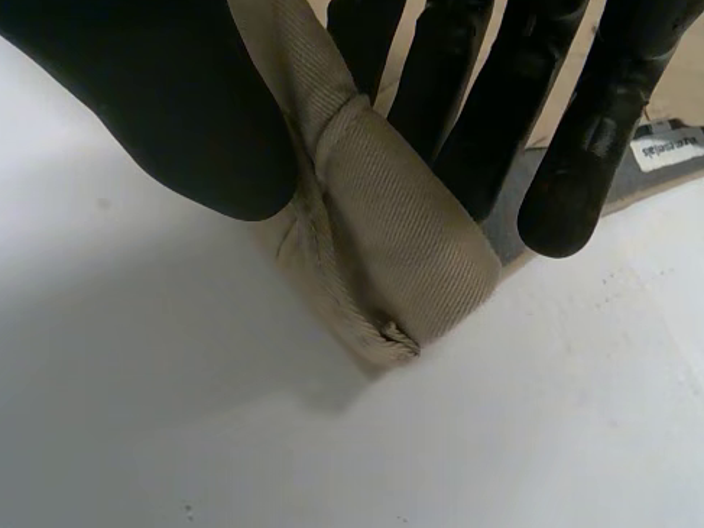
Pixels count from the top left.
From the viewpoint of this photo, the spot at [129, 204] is 15 cm away.
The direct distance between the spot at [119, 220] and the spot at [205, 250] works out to 2 cm.
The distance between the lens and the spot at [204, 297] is 15 cm.
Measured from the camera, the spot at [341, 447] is 15 cm away.
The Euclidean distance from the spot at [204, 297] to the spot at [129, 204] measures 3 cm.
